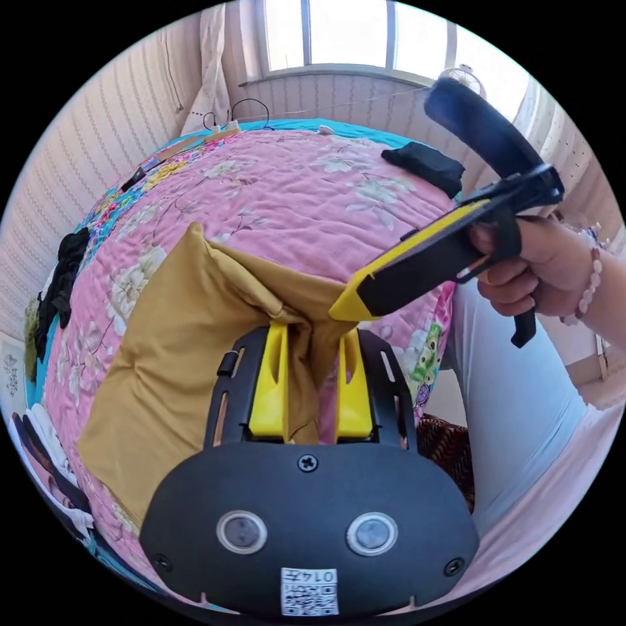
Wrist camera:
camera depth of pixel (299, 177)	37.0 cm
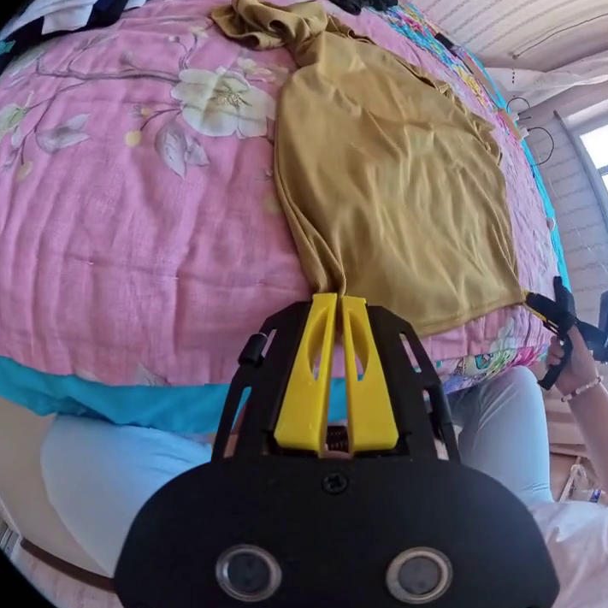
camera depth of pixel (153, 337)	16.0 cm
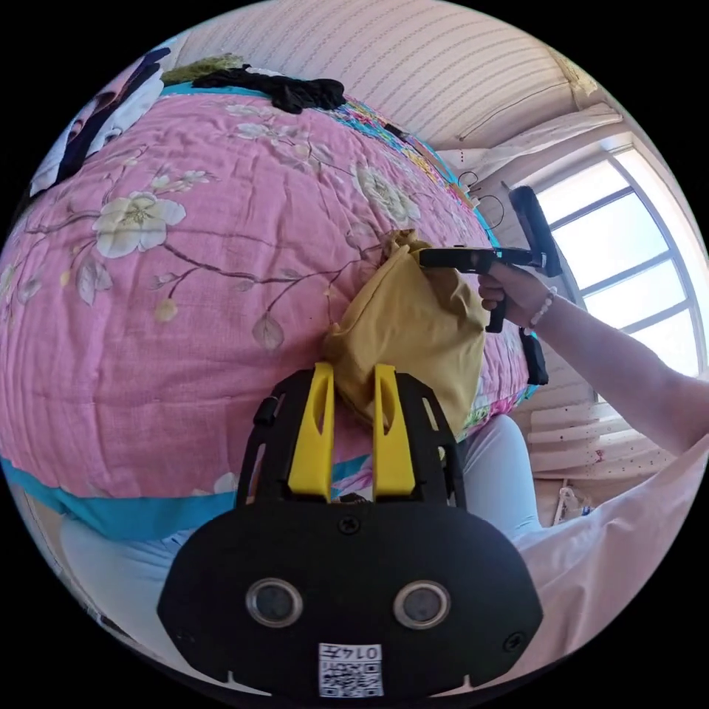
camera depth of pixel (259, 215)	19.0 cm
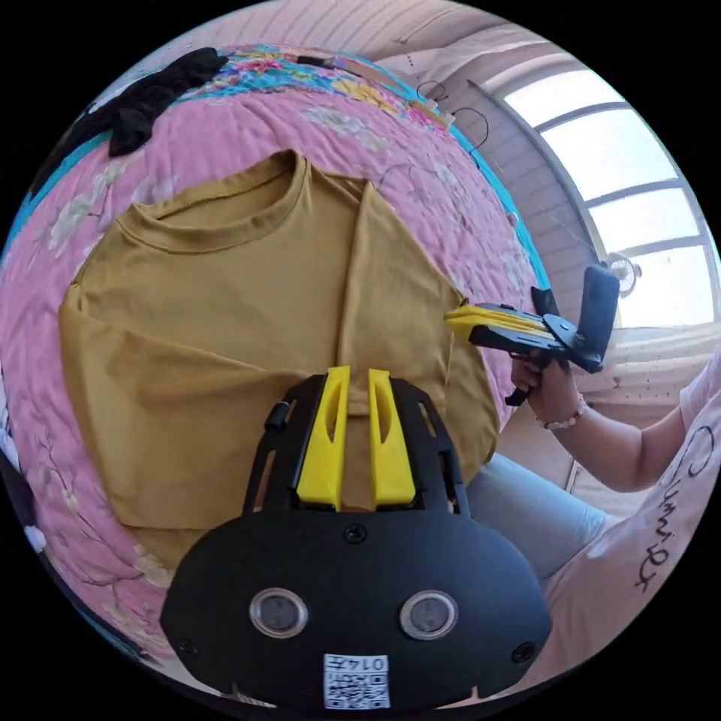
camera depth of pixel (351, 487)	22.7 cm
